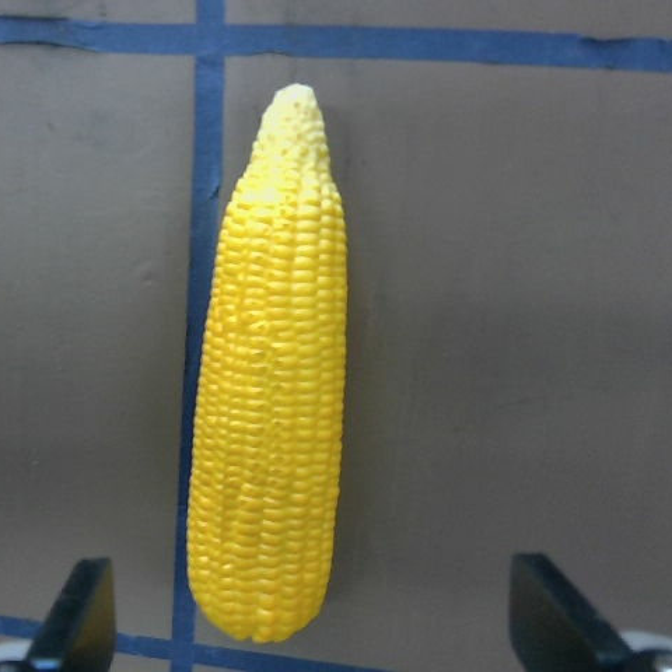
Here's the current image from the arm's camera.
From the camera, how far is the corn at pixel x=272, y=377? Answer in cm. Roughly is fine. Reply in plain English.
The corn at pixel x=272, y=377 has a depth from the camera of 20 cm.
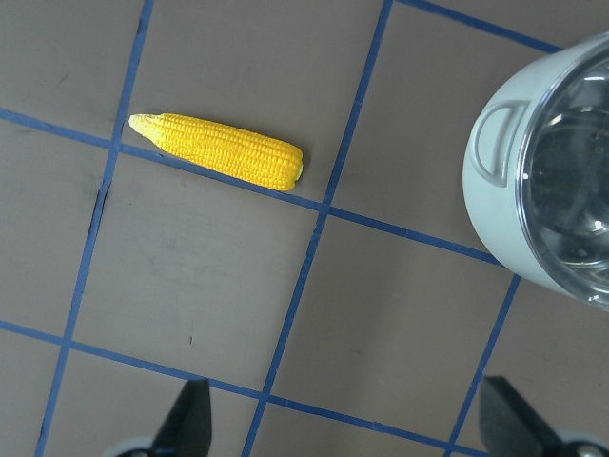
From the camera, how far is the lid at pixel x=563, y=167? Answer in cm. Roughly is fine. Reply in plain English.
The lid at pixel x=563, y=167 has a depth from the camera of 45 cm.
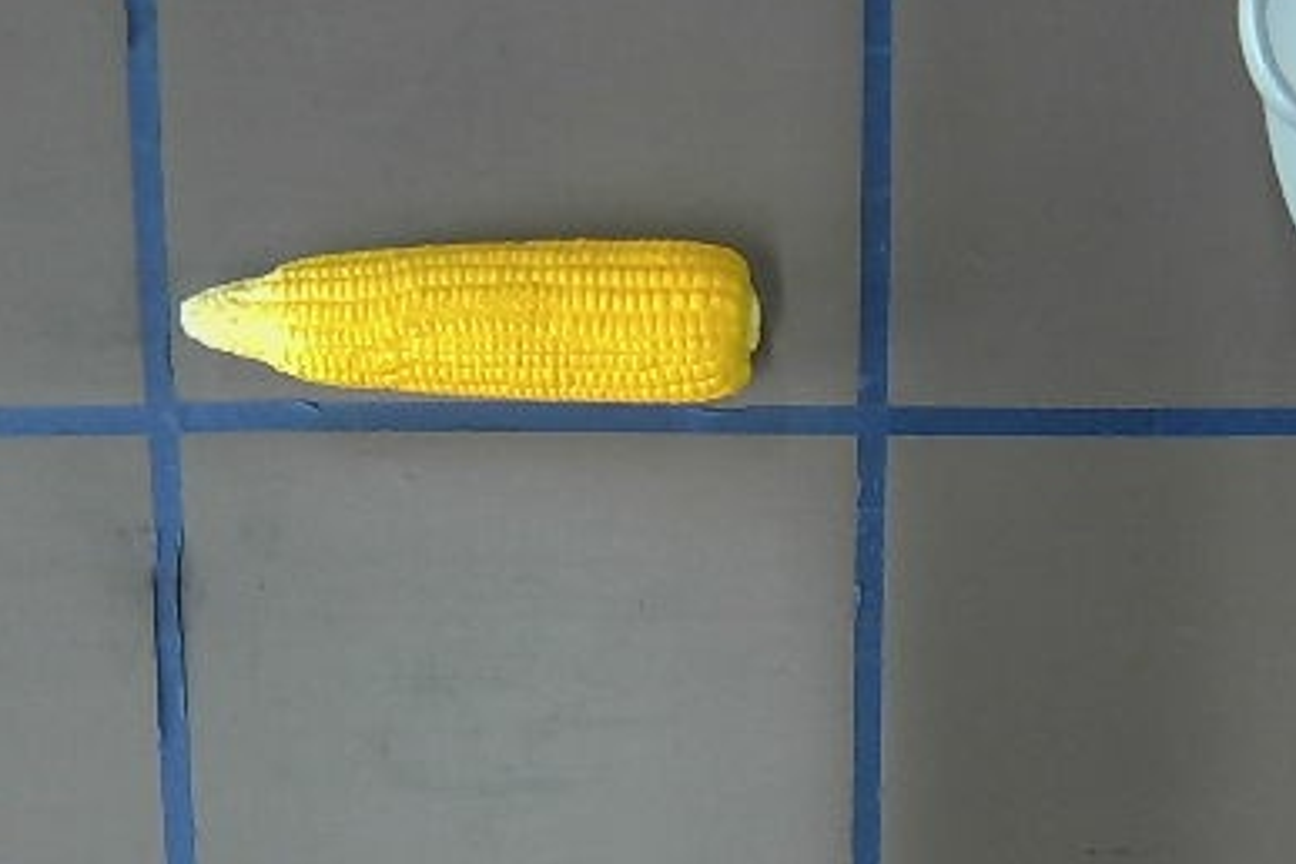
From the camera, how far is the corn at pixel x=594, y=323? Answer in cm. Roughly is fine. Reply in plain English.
The corn at pixel x=594, y=323 has a depth from the camera of 48 cm.
